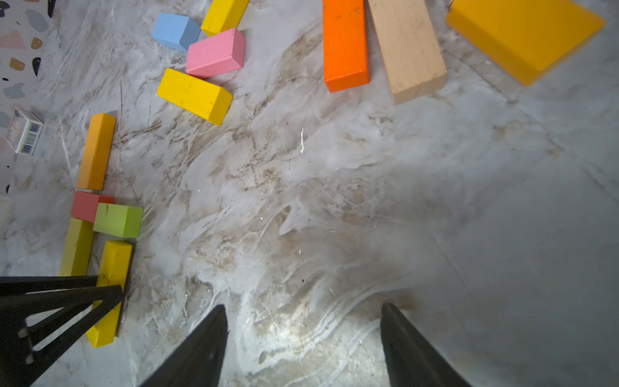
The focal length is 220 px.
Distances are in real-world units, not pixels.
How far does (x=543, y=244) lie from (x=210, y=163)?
230 mm

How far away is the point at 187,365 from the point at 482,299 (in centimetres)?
13.3

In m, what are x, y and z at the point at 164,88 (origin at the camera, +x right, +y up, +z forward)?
(-0.144, 0.099, 0.223)

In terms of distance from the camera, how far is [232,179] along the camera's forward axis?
18.9 cm

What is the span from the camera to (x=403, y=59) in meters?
0.13

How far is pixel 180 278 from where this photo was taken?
19.8 cm

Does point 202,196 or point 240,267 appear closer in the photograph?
point 240,267

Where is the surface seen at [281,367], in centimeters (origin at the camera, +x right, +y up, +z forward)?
(-1.6, -11.1, 14.8)

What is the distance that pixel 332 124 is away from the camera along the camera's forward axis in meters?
0.16

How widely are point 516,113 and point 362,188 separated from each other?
88 millimetres

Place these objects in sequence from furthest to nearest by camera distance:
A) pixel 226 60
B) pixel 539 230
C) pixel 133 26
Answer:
pixel 133 26 > pixel 226 60 > pixel 539 230

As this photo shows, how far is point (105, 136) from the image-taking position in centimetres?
27.4

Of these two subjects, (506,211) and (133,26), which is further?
(133,26)

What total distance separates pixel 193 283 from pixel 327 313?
0.402 ft

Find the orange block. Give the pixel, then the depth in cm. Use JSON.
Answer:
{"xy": [97, 151], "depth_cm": 26.7}

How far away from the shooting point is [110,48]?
32.0 cm

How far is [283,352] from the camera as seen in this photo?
148 millimetres

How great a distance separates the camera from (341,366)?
132 mm
